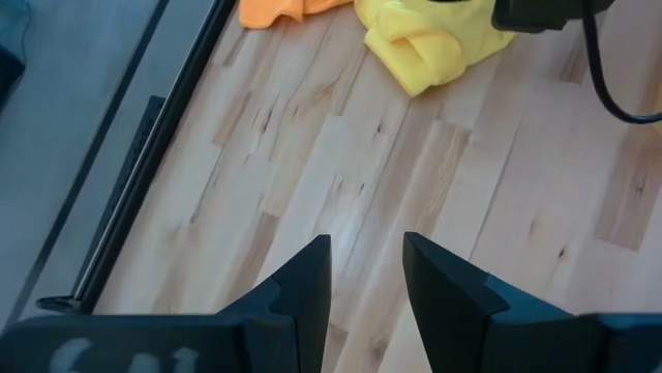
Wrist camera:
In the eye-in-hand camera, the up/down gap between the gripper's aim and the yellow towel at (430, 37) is 9 cm up.
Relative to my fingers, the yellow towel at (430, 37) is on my right.
